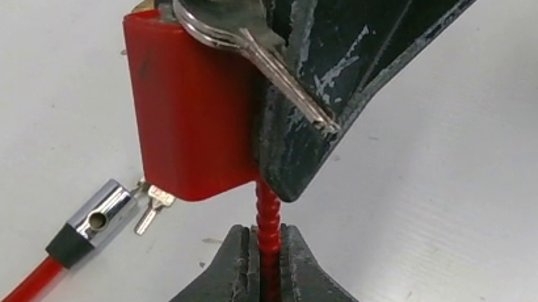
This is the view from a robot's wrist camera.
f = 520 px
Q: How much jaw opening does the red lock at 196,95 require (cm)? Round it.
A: around 2 centimeters
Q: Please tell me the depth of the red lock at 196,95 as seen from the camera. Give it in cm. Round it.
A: around 8 centimeters
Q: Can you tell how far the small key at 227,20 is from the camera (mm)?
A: around 79 millimeters
